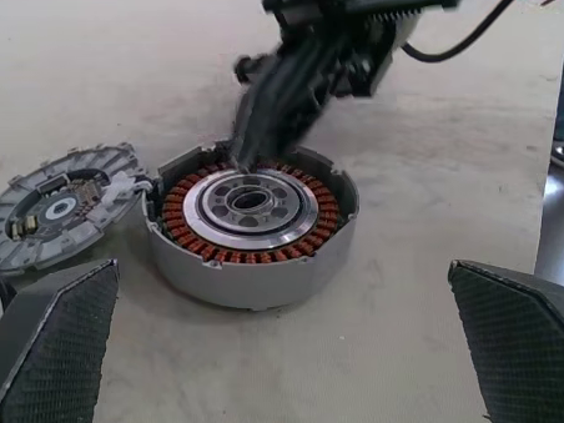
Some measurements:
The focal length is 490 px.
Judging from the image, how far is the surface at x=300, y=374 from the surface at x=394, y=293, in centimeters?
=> Roughly 5.8 cm.
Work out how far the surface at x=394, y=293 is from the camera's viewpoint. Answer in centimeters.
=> About 21.2 cm from the camera.
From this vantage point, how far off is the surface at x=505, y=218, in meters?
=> Depth: 0.254 m.
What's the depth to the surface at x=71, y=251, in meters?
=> It's about 0.196 m away.
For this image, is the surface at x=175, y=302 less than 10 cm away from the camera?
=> no
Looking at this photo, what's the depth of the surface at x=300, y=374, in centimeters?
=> Its depth is about 17.9 cm.
